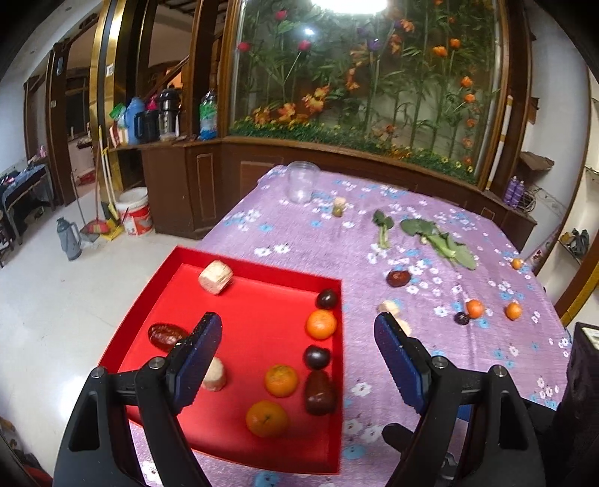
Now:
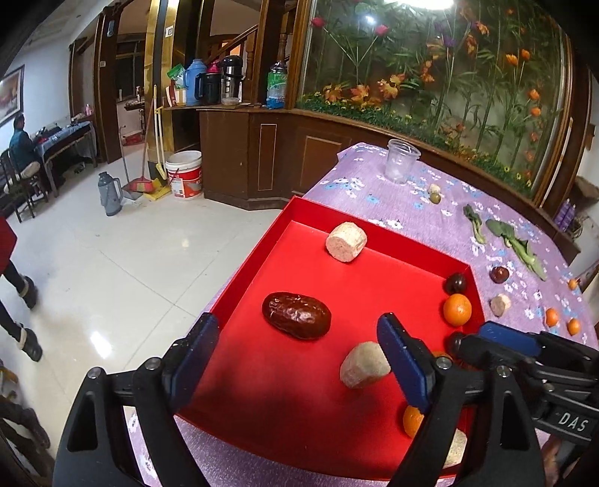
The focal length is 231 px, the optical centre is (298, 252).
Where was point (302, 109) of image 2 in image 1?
[234, 136]
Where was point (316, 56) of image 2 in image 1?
[244, 81]
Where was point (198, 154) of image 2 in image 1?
[145, 191]
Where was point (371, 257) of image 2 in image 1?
[241, 286]
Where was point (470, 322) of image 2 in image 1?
[336, 334]
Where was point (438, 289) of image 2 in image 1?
[310, 305]
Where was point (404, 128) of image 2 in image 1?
[333, 139]
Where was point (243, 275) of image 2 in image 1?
[134, 313]
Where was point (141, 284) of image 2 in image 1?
[107, 324]
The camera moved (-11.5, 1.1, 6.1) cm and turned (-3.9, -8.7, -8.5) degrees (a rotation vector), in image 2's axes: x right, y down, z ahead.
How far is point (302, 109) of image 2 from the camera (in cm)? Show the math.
Match in image 1: (234, 136)
Lens distortion: too large to triangulate
Depth: about 123.8 cm
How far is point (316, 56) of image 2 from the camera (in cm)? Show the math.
Match in image 1: (244, 81)
Lens distortion: too large to triangulate
Depth: about 102.1 cm
